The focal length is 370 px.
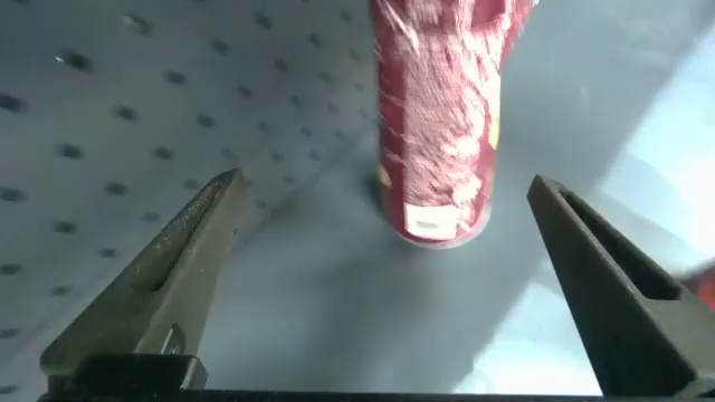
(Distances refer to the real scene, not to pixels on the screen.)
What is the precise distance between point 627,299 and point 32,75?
0.585 ft

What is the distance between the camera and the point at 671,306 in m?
0.074

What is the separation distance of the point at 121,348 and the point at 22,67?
0.343ft

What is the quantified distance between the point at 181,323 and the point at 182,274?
1.1 cm

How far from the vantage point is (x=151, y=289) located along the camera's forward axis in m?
0.080

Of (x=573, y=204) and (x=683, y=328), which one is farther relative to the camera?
(x=573, y=204)

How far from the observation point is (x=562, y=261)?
103 millimetres

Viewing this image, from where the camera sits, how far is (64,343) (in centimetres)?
6.7

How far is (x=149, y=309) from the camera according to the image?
7.3 centimetres

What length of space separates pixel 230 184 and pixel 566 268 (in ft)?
0.333

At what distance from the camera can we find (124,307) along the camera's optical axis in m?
0.074

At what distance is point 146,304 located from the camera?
0.245ft

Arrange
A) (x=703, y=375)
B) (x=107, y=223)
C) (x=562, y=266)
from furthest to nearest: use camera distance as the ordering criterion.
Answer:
(x=107, y=223), (x=562, y=266), (x=703, y=375)

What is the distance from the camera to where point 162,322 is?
7.4 cm

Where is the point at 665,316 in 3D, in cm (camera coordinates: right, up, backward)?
(6.2, -2.2, -7.2)

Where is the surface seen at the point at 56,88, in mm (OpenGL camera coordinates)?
(-102, 40, -122)

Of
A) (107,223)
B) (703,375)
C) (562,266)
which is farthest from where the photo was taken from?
(107,223)

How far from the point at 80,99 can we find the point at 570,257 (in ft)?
0.552

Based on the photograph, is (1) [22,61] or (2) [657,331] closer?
(2) [657,331]

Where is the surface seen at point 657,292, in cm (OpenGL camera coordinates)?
(6.7, -1.9, -8.0)

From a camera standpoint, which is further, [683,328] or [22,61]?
[22,61]

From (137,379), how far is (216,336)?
15.6 centimetres

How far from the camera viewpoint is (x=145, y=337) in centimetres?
6.9
